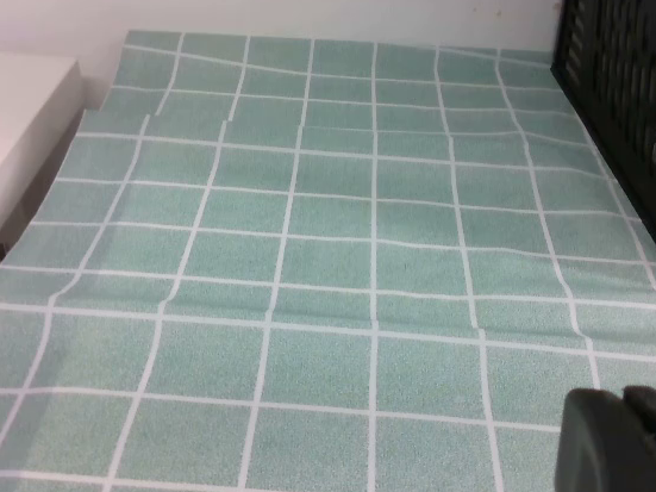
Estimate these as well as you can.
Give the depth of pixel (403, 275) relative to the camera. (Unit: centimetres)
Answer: Approximately 37.3 centimetres.
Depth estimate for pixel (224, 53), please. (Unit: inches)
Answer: About 22.2 inches.
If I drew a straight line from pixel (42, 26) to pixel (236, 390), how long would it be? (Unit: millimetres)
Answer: About 404 millimetres, straight-line.
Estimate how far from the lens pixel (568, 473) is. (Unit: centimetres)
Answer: Roughly 11.1 centimetres.
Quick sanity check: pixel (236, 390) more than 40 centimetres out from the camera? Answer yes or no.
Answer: no
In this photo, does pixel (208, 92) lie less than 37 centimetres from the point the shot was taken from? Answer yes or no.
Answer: no
